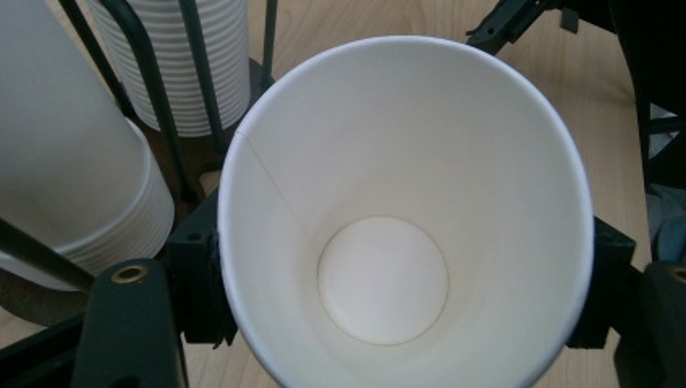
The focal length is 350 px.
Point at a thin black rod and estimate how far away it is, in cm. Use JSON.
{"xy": [20, 246], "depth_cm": 9.8}
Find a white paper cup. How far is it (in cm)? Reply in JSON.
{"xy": [406, 220], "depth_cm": 11.1}
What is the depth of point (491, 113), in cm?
7.1
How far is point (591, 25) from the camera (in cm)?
43.8
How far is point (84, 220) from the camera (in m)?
0.13
